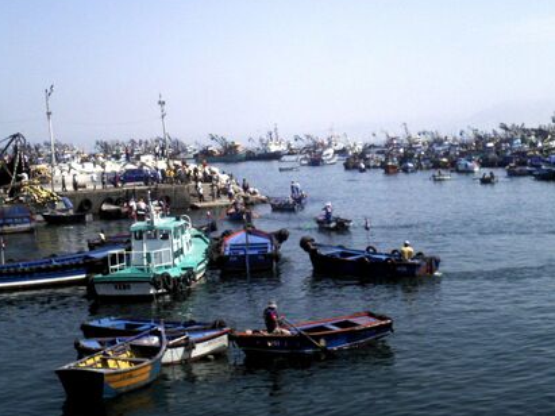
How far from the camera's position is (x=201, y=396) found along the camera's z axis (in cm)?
2606

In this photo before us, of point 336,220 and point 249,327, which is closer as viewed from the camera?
point 249,327

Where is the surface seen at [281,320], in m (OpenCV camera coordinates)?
(0.16, 4.51, 29.89)

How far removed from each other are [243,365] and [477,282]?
1894 centimetres

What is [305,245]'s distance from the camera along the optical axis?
48.9m

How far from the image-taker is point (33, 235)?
2958 inches

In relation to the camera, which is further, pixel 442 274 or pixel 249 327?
pixel 442 274

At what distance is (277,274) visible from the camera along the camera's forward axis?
160 ft

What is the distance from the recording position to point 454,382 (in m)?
26.2

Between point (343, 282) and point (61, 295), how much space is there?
16.9m

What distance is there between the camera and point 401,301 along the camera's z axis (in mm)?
39287

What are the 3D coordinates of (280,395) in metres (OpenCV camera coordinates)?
(0.09, 6.54, 26.09)

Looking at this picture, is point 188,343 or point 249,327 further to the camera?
point 249,327

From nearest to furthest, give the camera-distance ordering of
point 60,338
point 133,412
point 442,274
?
point 133,412, point 60,338, point 442,274

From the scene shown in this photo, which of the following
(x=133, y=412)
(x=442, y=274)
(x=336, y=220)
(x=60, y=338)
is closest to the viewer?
(x=133, y=412)

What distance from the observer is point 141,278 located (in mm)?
39713

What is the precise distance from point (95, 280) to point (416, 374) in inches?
769

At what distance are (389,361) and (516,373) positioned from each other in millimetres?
4793

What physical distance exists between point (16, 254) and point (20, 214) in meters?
15.5

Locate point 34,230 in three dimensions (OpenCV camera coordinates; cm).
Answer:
(-2493, 229, 7683)

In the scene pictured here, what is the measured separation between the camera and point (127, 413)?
80.8ft

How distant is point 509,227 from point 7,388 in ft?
162

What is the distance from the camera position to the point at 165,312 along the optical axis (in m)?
39.1
